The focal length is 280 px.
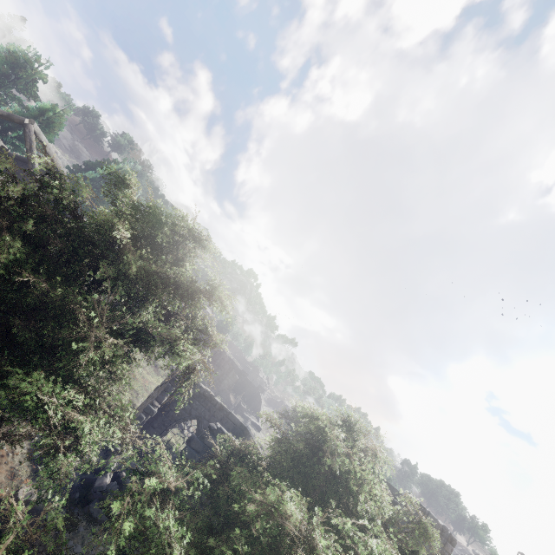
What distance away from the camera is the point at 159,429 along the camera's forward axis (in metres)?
15.6

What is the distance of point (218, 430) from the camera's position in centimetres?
1143

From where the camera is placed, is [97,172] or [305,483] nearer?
[305,483]

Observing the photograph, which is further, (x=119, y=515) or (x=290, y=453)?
(x=290, y=453)

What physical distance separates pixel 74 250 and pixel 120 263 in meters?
2.36

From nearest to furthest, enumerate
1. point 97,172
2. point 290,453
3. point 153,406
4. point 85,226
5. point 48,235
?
1. point 48,235
2. point 290,453
3. point 85,226
4. point 153,406
5. point 97,172

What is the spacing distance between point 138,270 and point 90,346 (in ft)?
7.90

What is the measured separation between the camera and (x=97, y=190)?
34906mm

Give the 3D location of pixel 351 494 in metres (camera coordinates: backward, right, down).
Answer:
(-6.22, 1.66, 4.87)

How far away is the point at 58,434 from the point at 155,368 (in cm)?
2734

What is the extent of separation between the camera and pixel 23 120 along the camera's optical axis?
15219 millimetres

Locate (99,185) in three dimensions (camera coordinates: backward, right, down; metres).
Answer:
(-34.28, -22.01, -11.41)

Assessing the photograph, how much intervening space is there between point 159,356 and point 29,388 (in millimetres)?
2785

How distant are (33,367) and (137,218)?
4.45m

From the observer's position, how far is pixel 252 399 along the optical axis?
56000 mm

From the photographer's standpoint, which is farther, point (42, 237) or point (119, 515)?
point (42, 237)

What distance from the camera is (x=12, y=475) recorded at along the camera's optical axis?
8.69m

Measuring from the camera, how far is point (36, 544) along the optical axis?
7.90m

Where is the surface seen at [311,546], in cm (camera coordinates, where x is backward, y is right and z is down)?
(-326, 40, 316)

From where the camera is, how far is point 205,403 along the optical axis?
16.6 meters

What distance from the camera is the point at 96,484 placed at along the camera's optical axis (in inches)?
391

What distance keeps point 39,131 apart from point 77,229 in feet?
44.6

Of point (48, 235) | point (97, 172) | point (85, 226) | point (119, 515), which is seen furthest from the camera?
point (97, 172)
